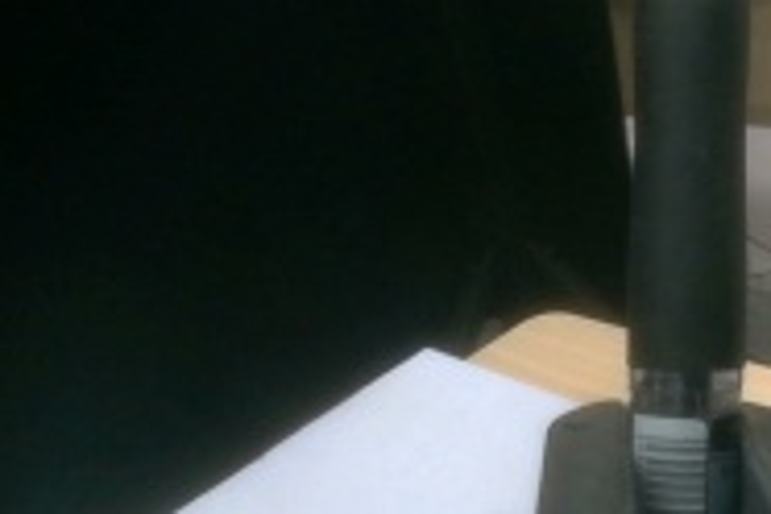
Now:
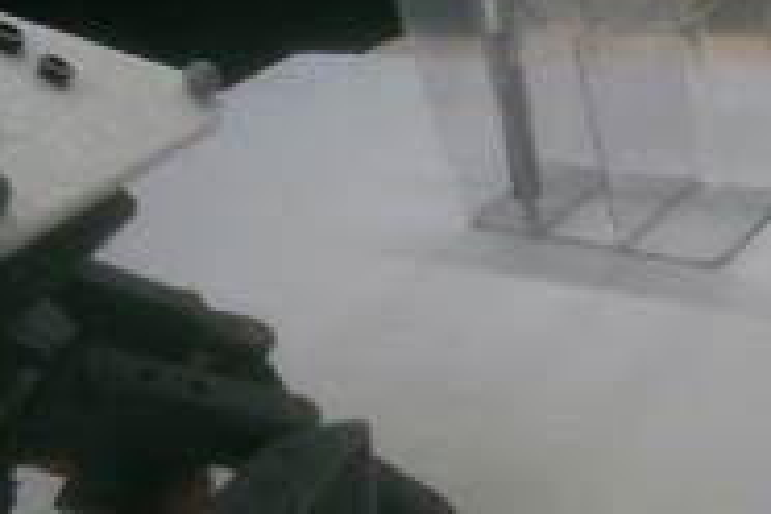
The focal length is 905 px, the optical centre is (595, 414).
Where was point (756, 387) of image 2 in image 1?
out of view
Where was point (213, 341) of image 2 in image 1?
moved
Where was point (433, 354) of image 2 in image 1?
out of view
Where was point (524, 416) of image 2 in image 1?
out of view
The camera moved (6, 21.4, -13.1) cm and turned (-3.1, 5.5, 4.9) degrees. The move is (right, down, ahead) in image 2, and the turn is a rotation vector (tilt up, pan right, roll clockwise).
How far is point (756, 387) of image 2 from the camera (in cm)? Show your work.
Match in image 1: out of view, so can't triangulate
Estimated depth ≈ 26.6 cm
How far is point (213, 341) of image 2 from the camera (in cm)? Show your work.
Match in image 1: it moved, so can't triangulate
Estimated depth ≈ 19.6 cm
